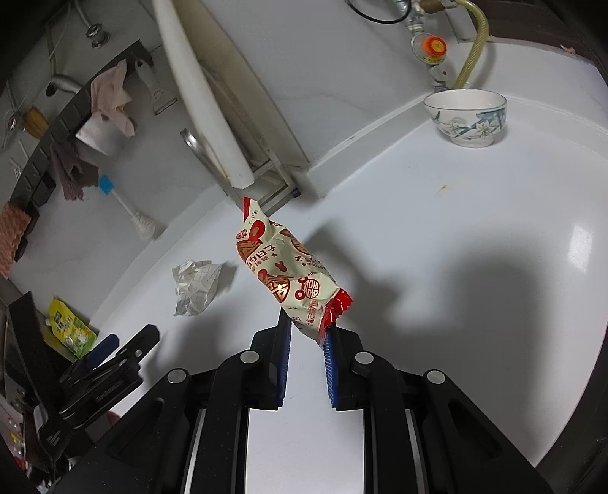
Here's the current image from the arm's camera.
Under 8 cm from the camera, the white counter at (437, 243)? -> No.
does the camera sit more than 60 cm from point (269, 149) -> No.
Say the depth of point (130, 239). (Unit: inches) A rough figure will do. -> 17 in, roughly.
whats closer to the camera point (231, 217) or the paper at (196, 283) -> The paper at (196, 283) is nearer the lens.
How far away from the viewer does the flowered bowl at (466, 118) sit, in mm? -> The depth is 176 mm.
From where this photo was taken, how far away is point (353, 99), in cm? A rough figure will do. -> Roughly 26 cm.
